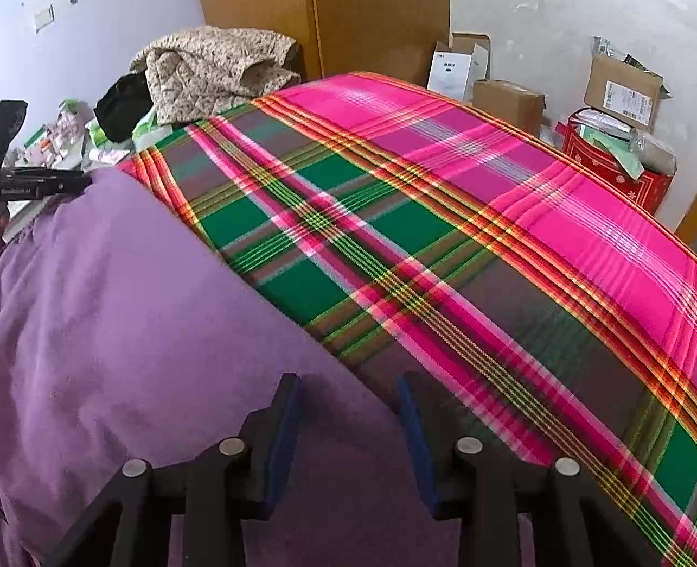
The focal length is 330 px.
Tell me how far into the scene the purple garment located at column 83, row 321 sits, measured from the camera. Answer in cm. 15.0 centimetres
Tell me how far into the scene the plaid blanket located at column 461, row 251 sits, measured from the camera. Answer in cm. 17.0 centimetres
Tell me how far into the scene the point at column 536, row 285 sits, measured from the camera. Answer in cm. 15.2 centimetres
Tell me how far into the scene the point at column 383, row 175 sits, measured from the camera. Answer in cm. 21.7 centimetres
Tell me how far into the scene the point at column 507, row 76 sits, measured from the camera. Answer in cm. 83.4 centimetres
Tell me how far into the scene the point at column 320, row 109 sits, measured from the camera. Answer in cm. 29.5 centimetres
